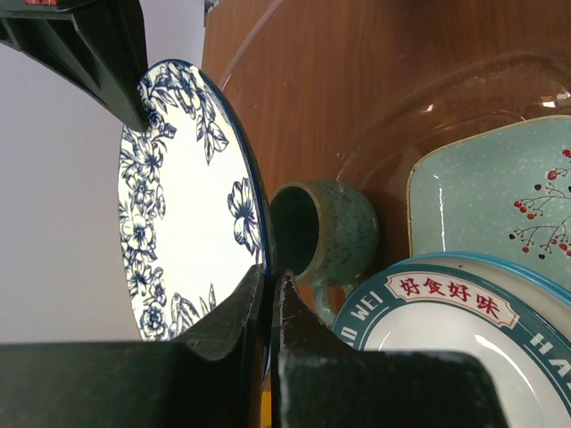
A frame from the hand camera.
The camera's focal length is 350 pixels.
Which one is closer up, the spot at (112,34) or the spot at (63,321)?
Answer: the spot at (112,34)
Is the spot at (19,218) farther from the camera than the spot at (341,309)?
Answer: yes
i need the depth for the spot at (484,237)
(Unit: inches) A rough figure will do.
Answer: 10 inches
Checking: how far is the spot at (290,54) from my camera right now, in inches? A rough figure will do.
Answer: 20 inches
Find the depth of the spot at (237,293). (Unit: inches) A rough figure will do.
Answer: 4 inches
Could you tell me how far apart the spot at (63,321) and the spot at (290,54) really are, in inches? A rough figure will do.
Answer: 23 inches
